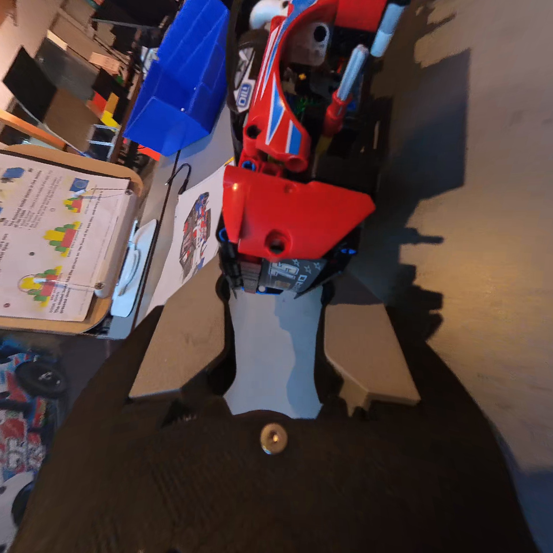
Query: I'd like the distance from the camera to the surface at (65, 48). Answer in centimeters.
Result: 483.5
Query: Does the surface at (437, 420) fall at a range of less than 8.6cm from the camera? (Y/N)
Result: Y
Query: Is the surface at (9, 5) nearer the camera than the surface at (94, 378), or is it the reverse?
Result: surface at (94, 378)
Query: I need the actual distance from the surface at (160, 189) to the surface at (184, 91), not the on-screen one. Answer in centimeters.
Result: 28.5
